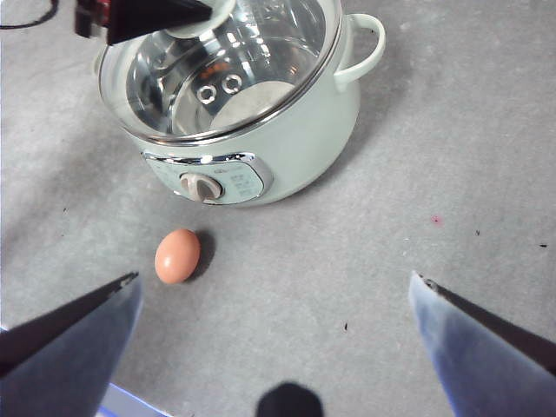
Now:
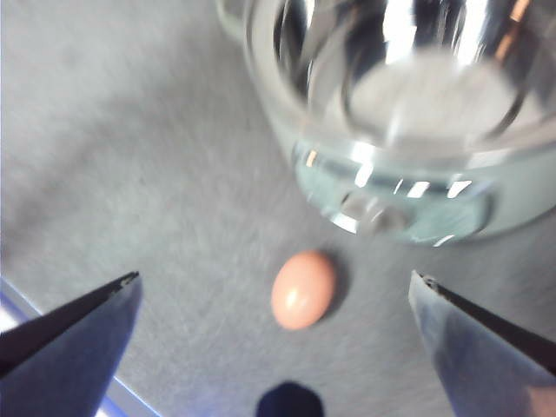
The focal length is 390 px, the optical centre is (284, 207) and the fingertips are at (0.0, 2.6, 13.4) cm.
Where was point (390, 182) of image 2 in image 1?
[195, 160]
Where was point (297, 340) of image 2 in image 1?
[180, 294]
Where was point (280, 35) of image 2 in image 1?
[136, 95]
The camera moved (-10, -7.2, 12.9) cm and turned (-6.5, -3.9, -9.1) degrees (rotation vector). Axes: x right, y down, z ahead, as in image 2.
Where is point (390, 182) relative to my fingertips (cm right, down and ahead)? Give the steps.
Same point in image 1: (195, 160)
Lens distortion: small
Without the rotation = (195, 160) rotated by (6.5, 3.9, 9.1) degrees = (233, 104)
Disparity in x = 233 − 390 = -157 px
Pixels from centre = 233 − 284 = -51 px
Depth = (focal length × move right − pixels from centre × move ahead) ÷ disparity = (390 × (-10) − (-51) × 12.9) ÷ (-157) = (-3900 − (-657.9)) ÷ (-157) = -3242.1 ÷ (-157) = 20.7 cm
Right of the camera = (x − centre x) × depth ÷ focal length = (390 − 284) × 20.7 ÷ 390 = 5.6 cm
Down from the camera = (y − centre y) × depth ÷ focal length = (182 − 207) × 20.7 ÷ 390 = -1.3 cm
Offset = (right, down, depth) − fingertips = (5.6, -1.3, 20.7) − (0.0, 2.6, 13.4) = (5.6, -3.9, 7.3) cm
If I closed now, would that point be between the fingertips? no
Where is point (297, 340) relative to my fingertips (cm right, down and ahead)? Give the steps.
Same point in image 1: (180, 294)
Lens distortion: small
Without the rotation = (180, 294) rotated by (6.5, 3.9, 9.1) degrees = (201, 233)
Disparity in y = 233 − 340 = -107 px
Pixels from centre = 233 − 207 = 26 px
Depth = (focal length × move down − pixels from centre × move ahead) ÷ disparity = (390 × (-7.2) − 26 × 12.9) ÷ (-107) = (-2808 − 335.4) ÷ (-107) = -3143.4 ÷ (-107) = 29.4 cm
Right of the camera = (x − centre x) × depth ÷ focal length = (297 − 284) × 29.4 ÷ 390 = 1.0 cm
Down from the camera = (y − centre y) × depth ÷ focal length = (340 − 207) × 29.4 ÷ 390 = 10.0 cm
Offset = (right, down, depth) − fingertips = (1.0, 10.0, 29.4) − (0.0, 2.6, 13.4) = (1.0, 7.4, 16.0) cm
If I closed now, would that point be between the fingertips? no
